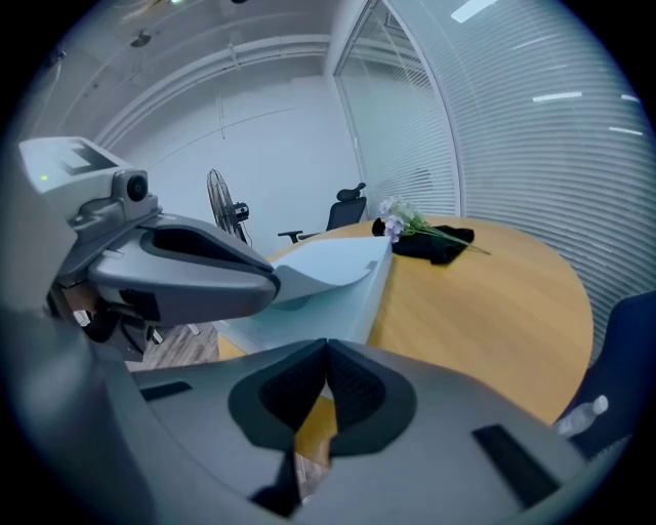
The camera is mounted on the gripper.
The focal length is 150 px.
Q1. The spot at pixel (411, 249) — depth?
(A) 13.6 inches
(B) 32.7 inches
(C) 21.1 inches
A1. (A) 13.6 inches

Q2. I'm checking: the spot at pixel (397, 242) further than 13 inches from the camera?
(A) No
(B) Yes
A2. (B) Yes

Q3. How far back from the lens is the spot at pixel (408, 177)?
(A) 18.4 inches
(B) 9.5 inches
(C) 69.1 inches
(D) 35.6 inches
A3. (D) 35.6 inches

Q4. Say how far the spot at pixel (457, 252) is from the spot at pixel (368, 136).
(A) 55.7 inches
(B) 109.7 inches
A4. (A) 55.7 inches

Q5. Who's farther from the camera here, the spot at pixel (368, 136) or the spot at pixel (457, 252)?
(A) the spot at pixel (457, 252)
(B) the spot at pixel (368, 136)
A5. (B) the spot at pixel (368, 136)

